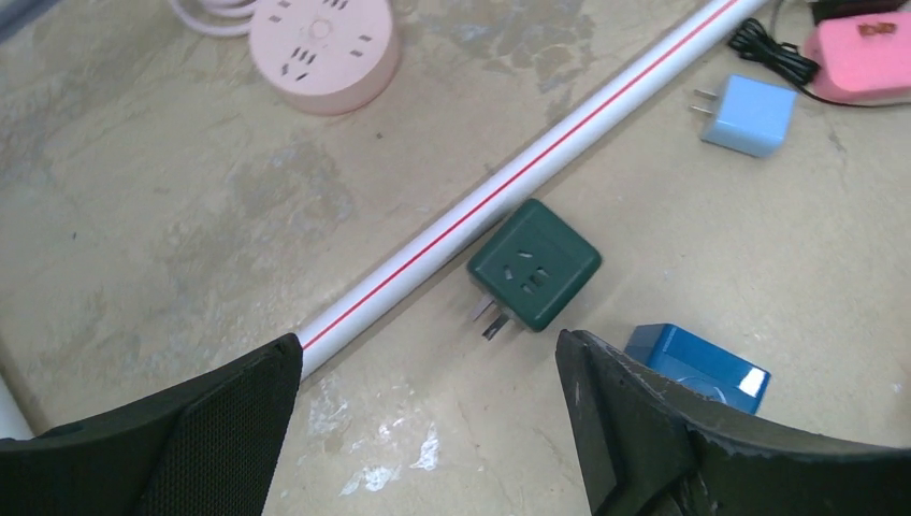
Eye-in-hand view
**teleop check: sideways distance from claw to the blue cube plug at 688,359 in inches? Digits only. Positive means right.**
4.9

**Along the gripper's pointing direction, how far is the fingertip plane from the blue cube plug at 688,359 in inches? Digits only.**
1.5

